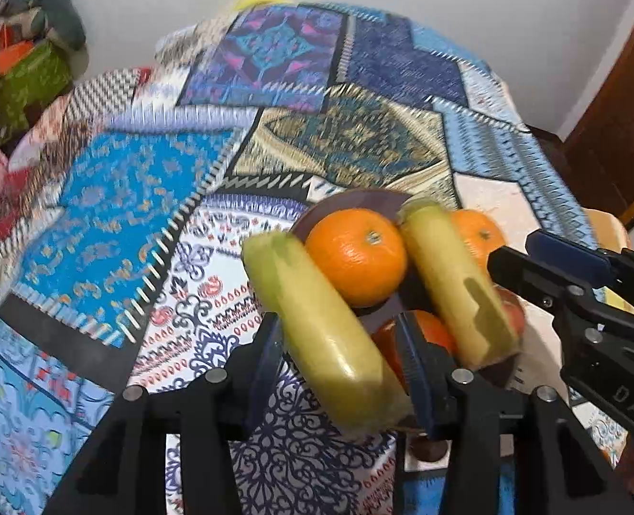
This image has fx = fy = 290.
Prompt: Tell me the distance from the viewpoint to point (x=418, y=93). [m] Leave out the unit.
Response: 0.353

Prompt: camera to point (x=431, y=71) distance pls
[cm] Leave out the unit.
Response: 37.5

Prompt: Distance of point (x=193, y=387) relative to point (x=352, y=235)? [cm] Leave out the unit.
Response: 12.0

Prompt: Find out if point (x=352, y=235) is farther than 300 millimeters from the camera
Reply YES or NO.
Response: NO

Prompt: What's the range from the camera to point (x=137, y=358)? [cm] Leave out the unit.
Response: 15.4

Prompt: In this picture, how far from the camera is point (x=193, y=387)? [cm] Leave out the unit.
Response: 7.3

